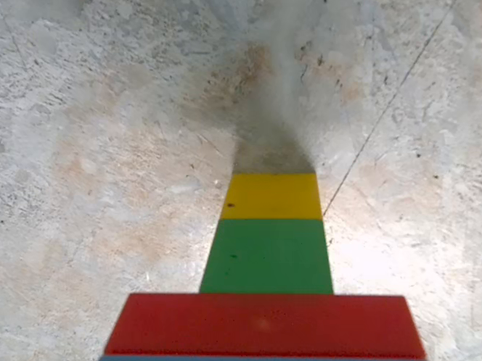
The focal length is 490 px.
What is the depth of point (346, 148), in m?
0.177
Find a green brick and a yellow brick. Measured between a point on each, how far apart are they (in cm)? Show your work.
Green brick: pixel (268, 256), depth ≈ 13.6 cm
Yellow brick: pixel (263, 196), depth ≈ 16.6 cm
Difference in the image plane ≈ 1.7 cm
Depth difference = 16.6 - 13.6 = 3.0 cm
Distance = sqrt(difference in the image plane^2 + depth difference^2) = sqrt(1.7^2 + 3.0^2) = 3.4 cm
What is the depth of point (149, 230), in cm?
19.5
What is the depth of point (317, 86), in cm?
16.9
